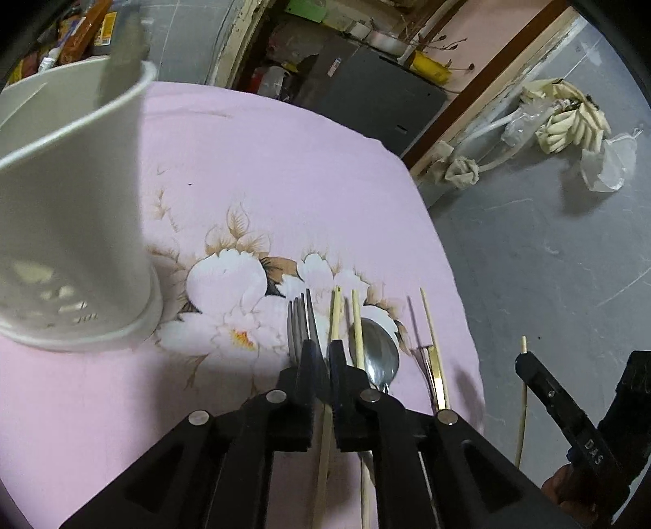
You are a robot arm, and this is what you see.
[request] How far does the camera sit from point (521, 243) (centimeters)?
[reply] 53.1 cm
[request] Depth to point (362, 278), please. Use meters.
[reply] 0.213 m
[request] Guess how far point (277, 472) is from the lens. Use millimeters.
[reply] 108 mm
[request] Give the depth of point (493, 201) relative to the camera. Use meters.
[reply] 0.624 m
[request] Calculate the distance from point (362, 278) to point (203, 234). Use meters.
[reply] 0.133 m
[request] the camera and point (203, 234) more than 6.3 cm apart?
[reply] Yes
